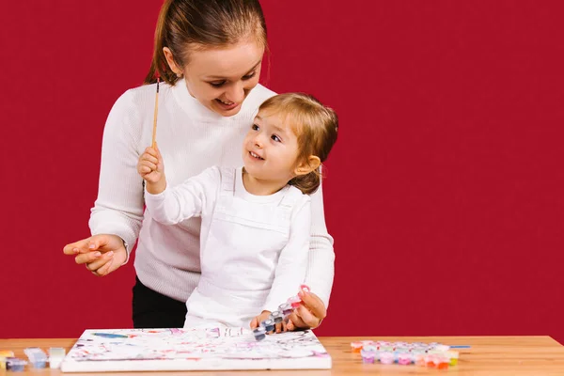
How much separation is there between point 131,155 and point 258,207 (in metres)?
0.54

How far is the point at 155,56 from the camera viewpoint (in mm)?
4490

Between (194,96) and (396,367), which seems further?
(194,96)

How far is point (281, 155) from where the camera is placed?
4.24m

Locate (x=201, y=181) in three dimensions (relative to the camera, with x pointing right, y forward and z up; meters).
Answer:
(-0.23, 4.35, 0.02)

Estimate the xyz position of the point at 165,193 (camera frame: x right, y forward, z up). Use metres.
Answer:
(-0.32, 4.20, -0.01)

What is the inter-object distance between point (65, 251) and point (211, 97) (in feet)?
2.07

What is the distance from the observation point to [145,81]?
4.70 meters

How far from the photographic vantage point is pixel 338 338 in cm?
411

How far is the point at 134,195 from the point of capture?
461 cm

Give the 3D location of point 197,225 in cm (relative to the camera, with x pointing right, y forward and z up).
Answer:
(-26, 461, -11)

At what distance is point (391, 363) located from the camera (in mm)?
3723

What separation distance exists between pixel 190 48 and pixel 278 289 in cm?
72

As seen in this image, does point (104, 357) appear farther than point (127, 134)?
No

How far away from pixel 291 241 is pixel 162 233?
0.61m

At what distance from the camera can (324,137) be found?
172 inches

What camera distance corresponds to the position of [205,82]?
14.1 feet

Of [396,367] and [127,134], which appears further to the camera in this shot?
[127,134]

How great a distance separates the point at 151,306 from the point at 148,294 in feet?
0.13

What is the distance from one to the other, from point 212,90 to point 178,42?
0.17 meters

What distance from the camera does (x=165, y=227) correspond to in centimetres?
467
